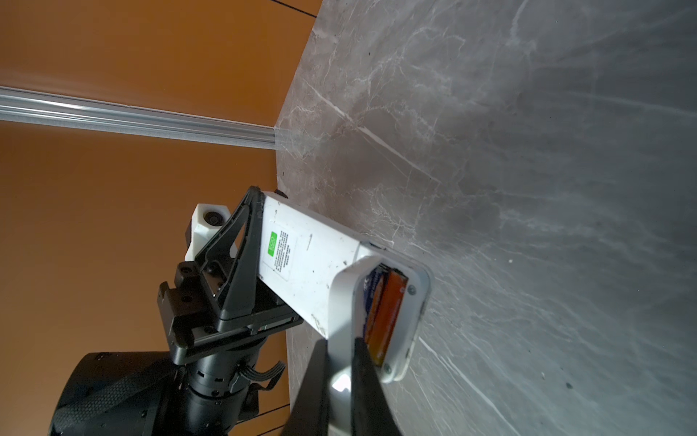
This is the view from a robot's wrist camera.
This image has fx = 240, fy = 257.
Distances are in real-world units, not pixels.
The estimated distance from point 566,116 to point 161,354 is 31.0 centimetres.
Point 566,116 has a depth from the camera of 11.3 centimetres.
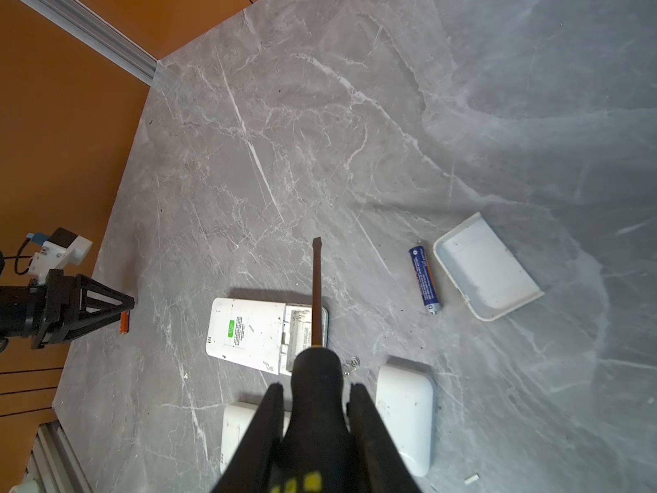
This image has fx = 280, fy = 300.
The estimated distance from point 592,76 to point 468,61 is 7.7 centimetres.
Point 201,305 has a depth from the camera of 33.0 centimetres.
